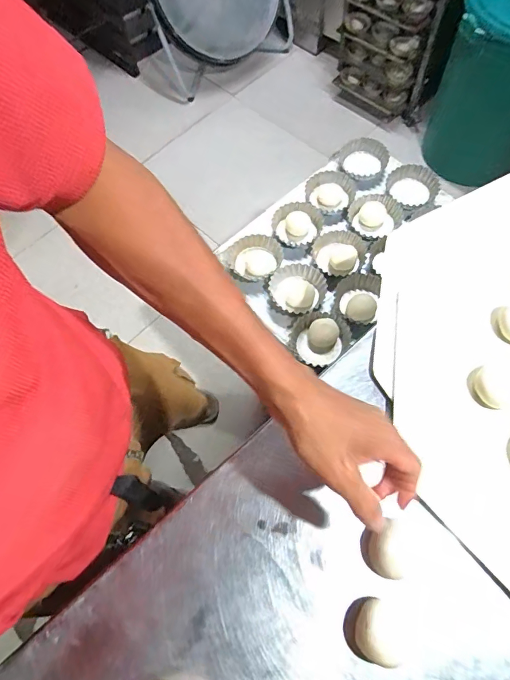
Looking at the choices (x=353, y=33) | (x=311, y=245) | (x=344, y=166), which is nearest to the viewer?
(x=311, y=245)

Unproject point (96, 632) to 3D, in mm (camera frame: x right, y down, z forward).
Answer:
(-139, 257, 360)

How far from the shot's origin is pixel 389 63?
1.572 meters

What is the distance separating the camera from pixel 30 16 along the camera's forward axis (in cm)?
22.8

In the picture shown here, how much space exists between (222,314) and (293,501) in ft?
0.671

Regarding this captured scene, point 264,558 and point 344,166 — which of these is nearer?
point 264,558

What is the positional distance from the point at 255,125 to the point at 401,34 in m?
0.653

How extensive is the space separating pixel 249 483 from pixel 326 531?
8.3 cm

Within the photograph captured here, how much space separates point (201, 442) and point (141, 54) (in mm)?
1718

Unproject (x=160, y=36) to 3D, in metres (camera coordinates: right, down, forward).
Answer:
(-0.396, -1.271, 1.720)

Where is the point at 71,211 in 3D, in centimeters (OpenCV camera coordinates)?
(-12.7, -8.9, 28.4)

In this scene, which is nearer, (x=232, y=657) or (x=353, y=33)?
(x=232, y=657)

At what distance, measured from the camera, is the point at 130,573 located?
37.3 cm

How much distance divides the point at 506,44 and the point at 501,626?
1.550 meters

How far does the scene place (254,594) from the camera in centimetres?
36.3

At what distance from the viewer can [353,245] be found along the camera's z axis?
0.764m

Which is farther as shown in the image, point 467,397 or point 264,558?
point 467,397

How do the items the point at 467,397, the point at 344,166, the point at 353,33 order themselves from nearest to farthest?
the point at 467,397 < the point at 344,166 < the point at 353,33

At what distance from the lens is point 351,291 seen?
2.401ft

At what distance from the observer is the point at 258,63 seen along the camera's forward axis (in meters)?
1.961

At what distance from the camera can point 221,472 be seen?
1.331 ft

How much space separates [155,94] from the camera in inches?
73.58

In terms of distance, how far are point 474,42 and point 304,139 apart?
685 millimetres
